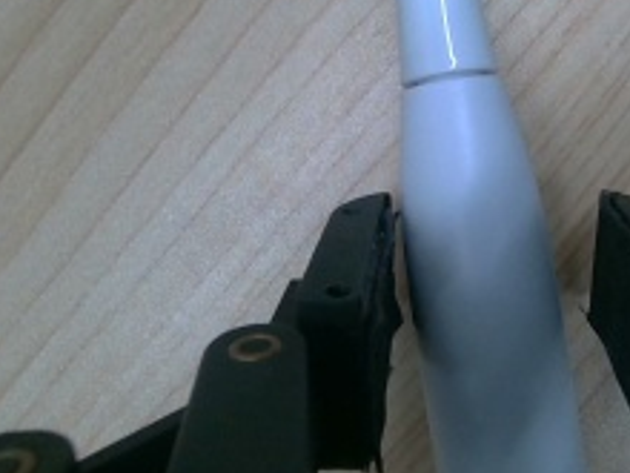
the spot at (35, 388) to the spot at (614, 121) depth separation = 31mm
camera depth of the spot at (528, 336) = 92mm
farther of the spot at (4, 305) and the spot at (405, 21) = the spot at (4, 305)
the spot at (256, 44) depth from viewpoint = 117mm
